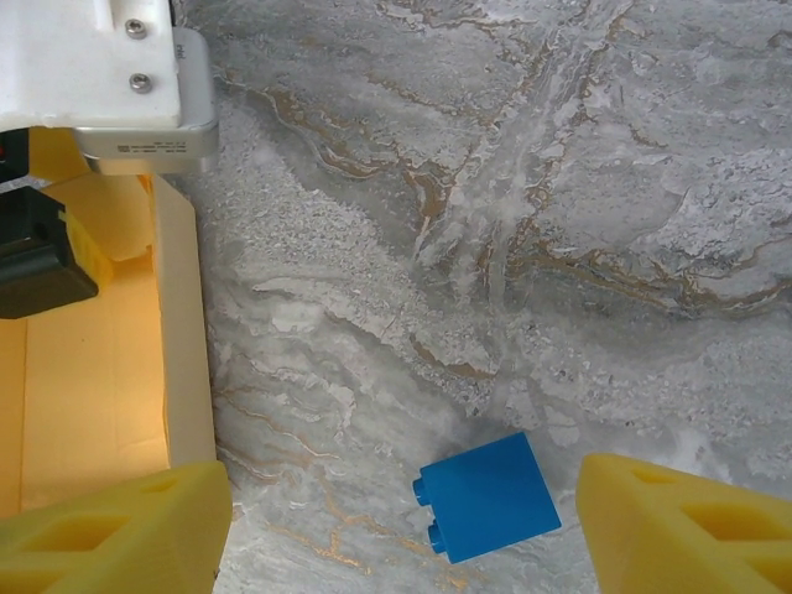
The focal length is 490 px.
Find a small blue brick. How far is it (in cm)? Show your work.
Position in the image: (489, 498)
Edges: (434, 517), (544, 478)
Size in the image = √((544 - 434)² + (517 - 478)²) = 117 px
True size ≈ 3.9 cm
Depth = focal length × true size / size in the image = 490 × 3.9 / 117 = 16.3 cm
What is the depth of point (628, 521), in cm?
7.5
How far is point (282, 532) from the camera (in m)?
0.199
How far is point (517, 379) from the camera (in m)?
0.200
